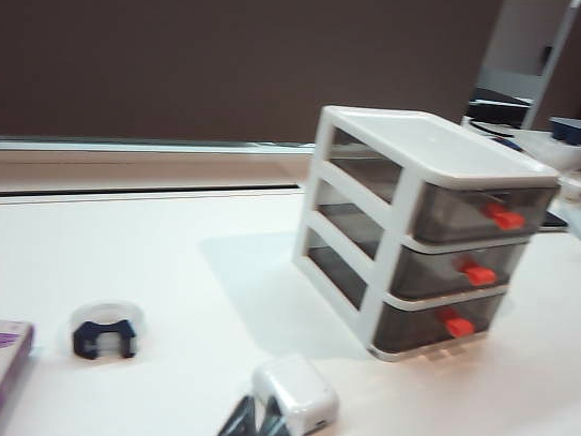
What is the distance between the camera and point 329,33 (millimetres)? I'd estimate 707 millimetres.
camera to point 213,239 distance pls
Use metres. Around 0.505 metres.
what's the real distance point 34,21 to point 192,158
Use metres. It's about 0.246 metres.
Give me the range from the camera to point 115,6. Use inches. It's roughly 22.7 inches from the lens.
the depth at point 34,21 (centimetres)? Roughly 55.1 centimetres.
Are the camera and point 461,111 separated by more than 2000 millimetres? No
